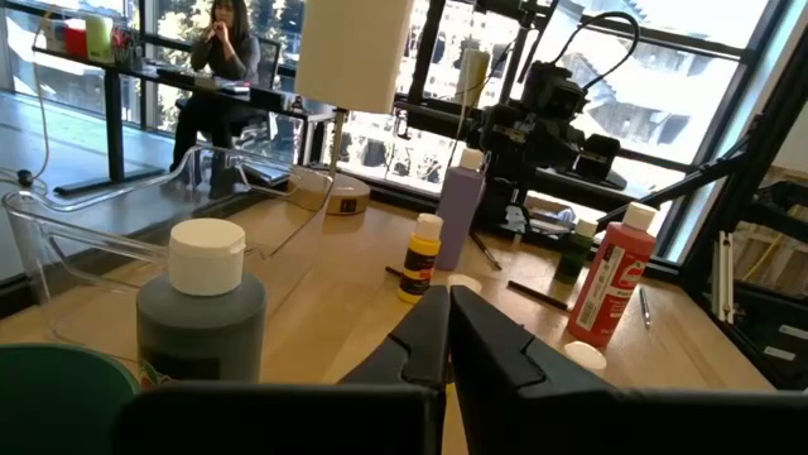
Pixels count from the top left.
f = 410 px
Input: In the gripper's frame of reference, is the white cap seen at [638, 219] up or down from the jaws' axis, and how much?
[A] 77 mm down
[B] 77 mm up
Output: [A] 77 mm down
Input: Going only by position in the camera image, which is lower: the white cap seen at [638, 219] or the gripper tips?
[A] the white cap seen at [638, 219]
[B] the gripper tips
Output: [B] the gripper tips
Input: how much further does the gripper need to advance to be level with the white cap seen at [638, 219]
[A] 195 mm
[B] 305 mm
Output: [B] 305 mm
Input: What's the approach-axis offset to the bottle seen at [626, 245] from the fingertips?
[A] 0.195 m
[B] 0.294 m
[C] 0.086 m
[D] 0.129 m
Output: [B] 0.294 m
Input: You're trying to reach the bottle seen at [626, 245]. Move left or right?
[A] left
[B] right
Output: [B] right
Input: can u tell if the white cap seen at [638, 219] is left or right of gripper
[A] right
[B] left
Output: [A] right
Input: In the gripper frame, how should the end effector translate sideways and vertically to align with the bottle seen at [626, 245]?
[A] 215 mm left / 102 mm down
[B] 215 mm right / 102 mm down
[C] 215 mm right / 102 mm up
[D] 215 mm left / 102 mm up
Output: [B] 215 mm right / 102 mm down
